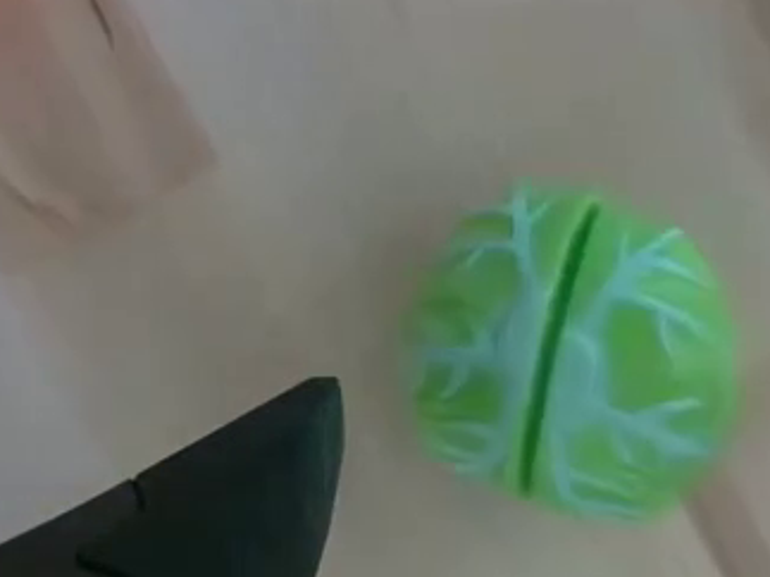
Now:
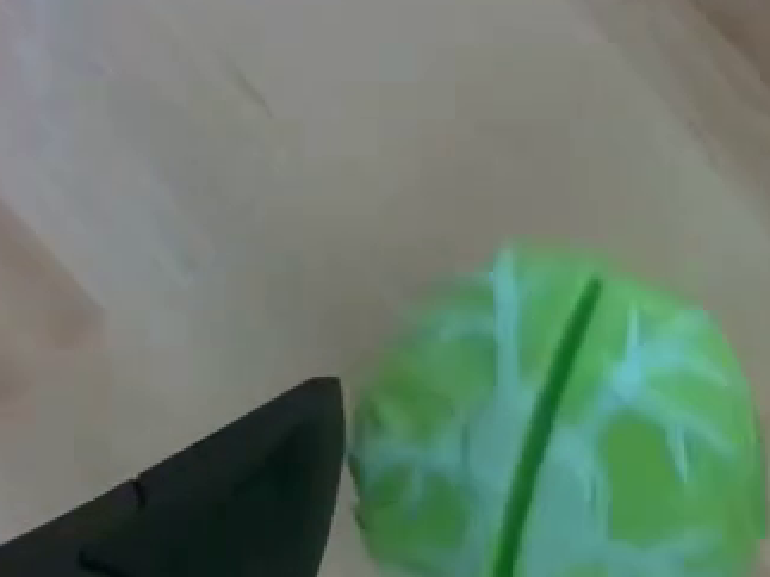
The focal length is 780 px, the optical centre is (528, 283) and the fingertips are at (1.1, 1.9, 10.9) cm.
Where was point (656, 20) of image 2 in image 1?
[734, 23]
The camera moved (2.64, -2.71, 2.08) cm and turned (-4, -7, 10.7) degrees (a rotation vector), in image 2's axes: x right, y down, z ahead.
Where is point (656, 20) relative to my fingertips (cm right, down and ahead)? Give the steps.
Match in image 1: (734, 23)
Lens distortion: small
With the camera's turn undone = (734, 23) rotated by (4, 7, -10.7) degrees = (785, -96)
Shift in x = 785 - 656 = 129 px
Pixels from centre = 785 - 528 = 257 px
Depth = (focal length * move right - pixels from centre * move ahead) / shift = (780 * 2.64 - 257 * 2.08) / 129 = (2059.2 - 534.56) / 129 = 1524.64 / 129 = 11.8 cm
Right of the camera = (x - centre x) * depth / focal length = (656 - 528) * 11.8 / 780 = 1.9 cm
Down from the camera = (y - centre y) * depth / focal length = (20 - 283) * 11.8 / 780 = -4.0 cm
From the fingertips = (right, down, depth) - fingertips = (1.9, -4.0, 11.8) - (1.1, 1.9, 10.9) = (0.8, -5.9, 0.9) cm
Would closing now pinch that exact spot? no
